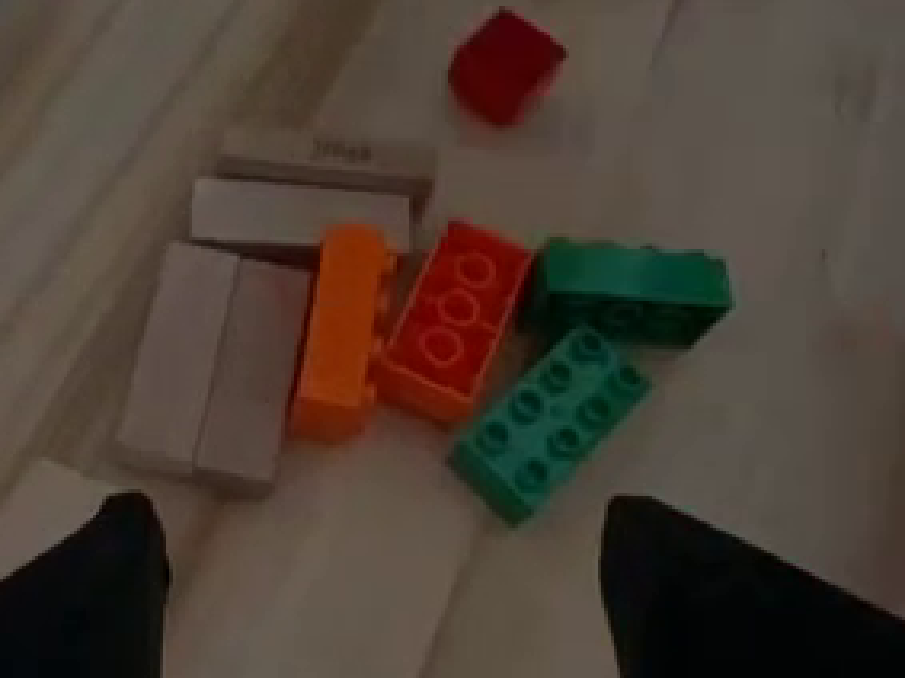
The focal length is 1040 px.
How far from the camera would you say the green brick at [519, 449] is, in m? 0.32 m
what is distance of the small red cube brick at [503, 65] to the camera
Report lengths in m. 0.39 m
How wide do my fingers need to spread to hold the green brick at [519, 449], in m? 0.03 m
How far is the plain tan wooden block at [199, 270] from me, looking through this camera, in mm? 341 mm
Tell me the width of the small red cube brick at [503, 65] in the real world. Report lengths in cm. 3 cm
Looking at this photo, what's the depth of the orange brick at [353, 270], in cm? 33 cm
